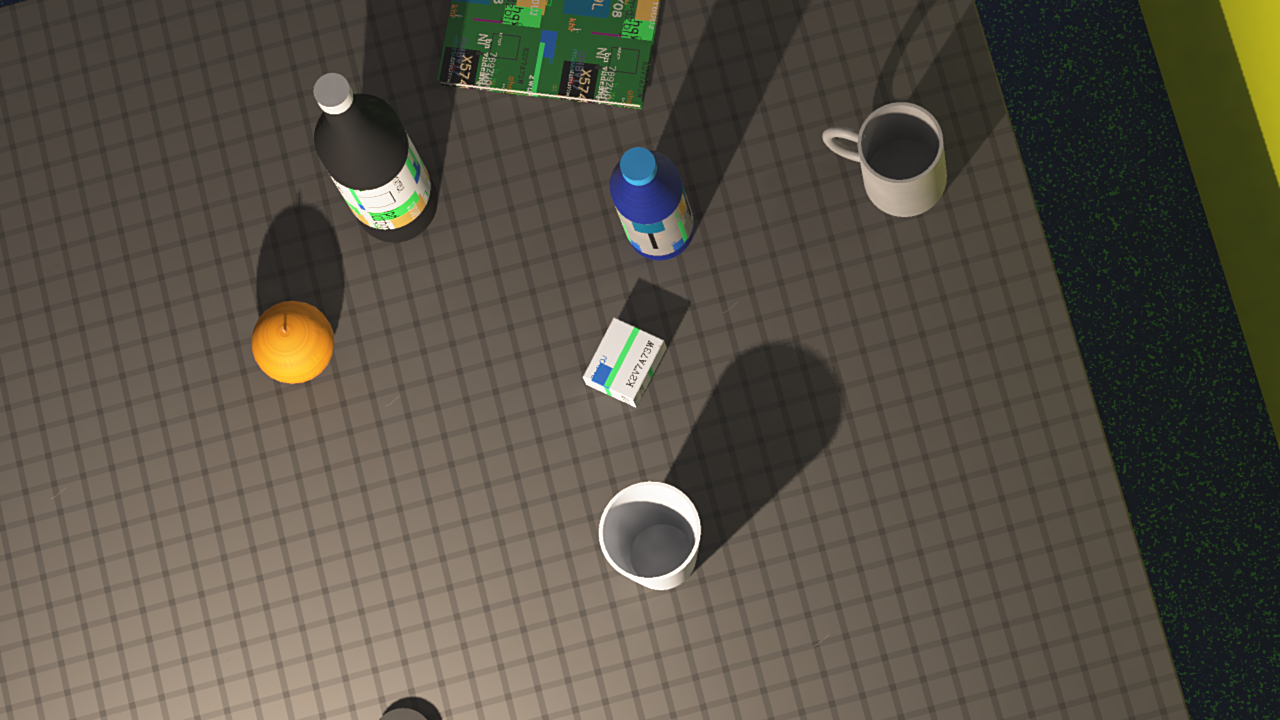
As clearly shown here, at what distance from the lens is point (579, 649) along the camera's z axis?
3181 millimetres

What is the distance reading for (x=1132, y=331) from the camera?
391.2 centimetres

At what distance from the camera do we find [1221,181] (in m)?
3.73

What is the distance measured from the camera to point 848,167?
3.27 meters

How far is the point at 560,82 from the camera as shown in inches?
130.40

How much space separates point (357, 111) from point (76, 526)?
48.9 centimetres

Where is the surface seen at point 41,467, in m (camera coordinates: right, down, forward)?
(-0.536, 0.096, 3.282)

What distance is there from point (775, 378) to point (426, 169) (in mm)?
364

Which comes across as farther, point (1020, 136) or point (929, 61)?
point (1020, 136)

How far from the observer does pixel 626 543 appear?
125.22 inches

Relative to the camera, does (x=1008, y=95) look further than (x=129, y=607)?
Yes

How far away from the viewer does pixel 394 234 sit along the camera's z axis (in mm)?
3278

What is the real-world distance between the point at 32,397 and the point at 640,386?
55.5 centimetres

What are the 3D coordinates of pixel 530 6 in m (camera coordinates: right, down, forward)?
(-0.100, -0.322, 3.335)

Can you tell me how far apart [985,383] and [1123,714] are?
314 millimetres

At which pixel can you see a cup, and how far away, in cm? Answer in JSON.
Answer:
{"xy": [651, 534], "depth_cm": 319.7}

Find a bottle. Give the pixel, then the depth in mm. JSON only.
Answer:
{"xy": [652, 204], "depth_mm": 3138}

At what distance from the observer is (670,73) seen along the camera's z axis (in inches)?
130.47
